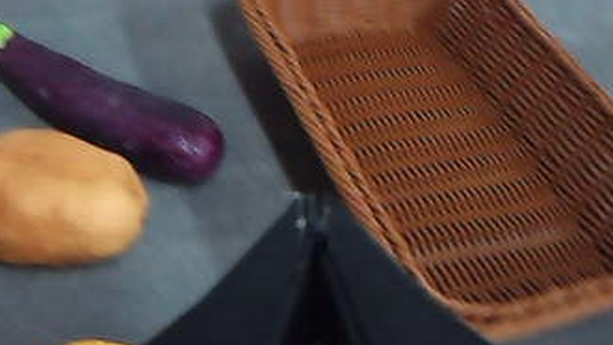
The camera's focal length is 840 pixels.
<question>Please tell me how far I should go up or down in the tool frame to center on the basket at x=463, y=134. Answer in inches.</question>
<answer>down by 6.5 inches</answer>
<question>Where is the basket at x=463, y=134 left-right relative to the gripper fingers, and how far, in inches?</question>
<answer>right by 3.7 inches</answer>
